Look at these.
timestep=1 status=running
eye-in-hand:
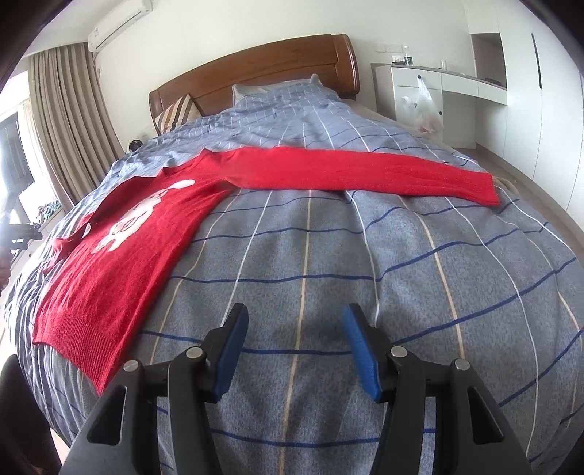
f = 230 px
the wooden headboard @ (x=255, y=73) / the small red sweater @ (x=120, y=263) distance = 177.4cm.
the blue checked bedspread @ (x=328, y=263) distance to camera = 15.7cm.
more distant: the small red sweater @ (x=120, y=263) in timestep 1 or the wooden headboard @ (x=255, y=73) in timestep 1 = The wooden headboard.
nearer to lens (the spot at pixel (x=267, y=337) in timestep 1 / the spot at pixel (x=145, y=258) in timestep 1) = The spot at pixel (x=267, y=337) in timestep 1.
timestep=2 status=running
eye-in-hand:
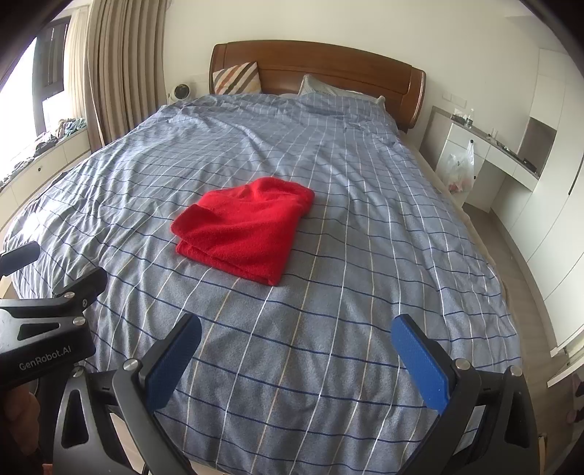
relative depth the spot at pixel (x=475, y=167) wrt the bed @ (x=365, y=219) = 79.7cm.
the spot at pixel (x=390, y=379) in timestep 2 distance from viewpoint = 22.8cm.
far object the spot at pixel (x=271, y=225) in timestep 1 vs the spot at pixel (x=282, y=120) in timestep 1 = The spot at pixel (x=282, y=120) in timestep 1.
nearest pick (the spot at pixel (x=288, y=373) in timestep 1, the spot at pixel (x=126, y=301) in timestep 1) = The spot at pixel (x=288, y=373) in timestep 1.
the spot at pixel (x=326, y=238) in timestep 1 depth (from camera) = 17.8cm.
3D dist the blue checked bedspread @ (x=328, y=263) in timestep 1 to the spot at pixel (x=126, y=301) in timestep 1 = 17.4cm.
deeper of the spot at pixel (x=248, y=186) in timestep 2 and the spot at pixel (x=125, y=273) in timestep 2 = The spot at pixel (x=248, y=186) in timestep 2.
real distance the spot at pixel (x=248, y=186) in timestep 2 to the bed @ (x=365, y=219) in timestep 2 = 25.7cm.
